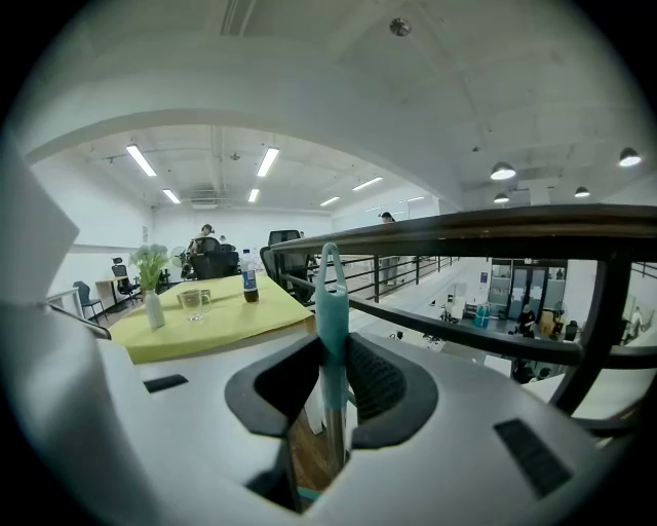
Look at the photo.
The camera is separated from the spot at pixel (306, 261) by 64.4 in.
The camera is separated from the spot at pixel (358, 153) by 71.2 in.
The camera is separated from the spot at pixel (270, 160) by 109.7 in.
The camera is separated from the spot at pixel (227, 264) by 53.7 in.
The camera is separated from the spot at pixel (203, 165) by 122.1 in.
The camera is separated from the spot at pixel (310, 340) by 3.7 in.
